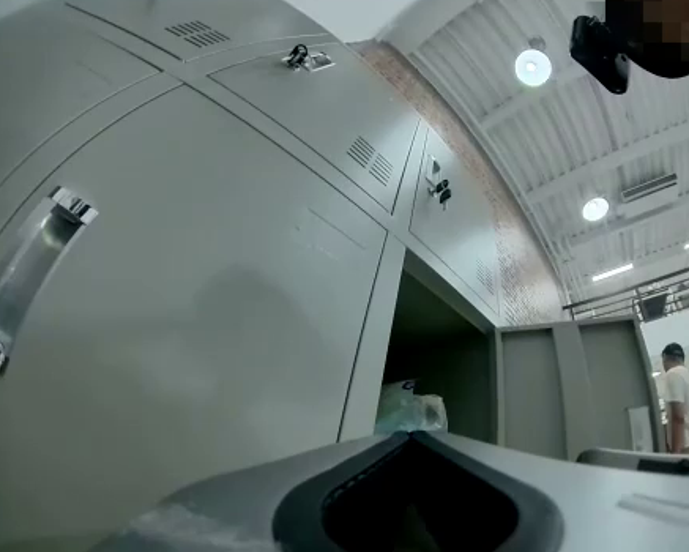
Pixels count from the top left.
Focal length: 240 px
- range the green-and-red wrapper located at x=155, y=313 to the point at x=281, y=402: Not in frame
